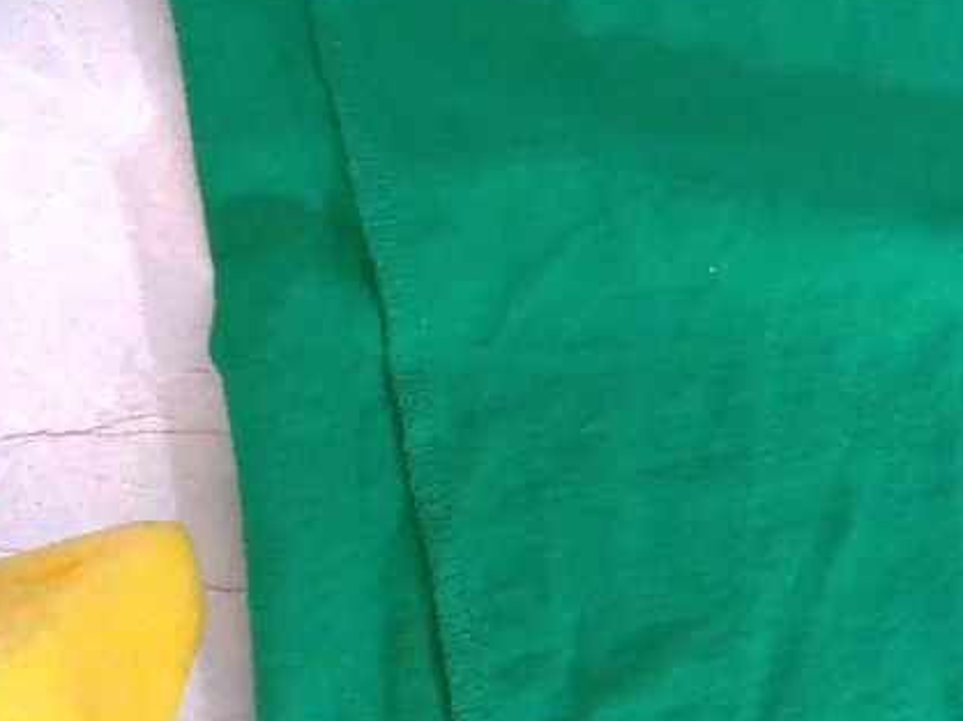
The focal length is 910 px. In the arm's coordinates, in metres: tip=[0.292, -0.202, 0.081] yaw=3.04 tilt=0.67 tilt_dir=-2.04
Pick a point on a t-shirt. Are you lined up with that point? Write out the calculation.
T-shirt: at (766, 104)
Going straight down, the gripper lands at: (492, 497)
Offset right in the image ≈ 0.050 m
Offset up in the image ≈ 0.069 m
Image right, in the arm's axes = (cos(yaw), sin(yaw)) = (cos(3.04), sin(3.04)) = (-0.995, 0.101)
Image up, in the arm's axes = (-sin(yaw), cos(yaw)) = (-0.101, -0.995)
Move = offset right * image right + offset up * image up = 0.050 * (-0.995, 0.101) + 0.069 * (-0.101, -0.995) = (-0.057, -0.064) m
Goal = tip + move = (0.292, -0.202) + (-0.057, -0.064) = (0.235, -0.266) m
Length of the move = sqrt((-0.057)^2 + (-0.064)^2) = 0.086 m
Lined up (within 0.02 m)? 0.086 >= 0.02, so no
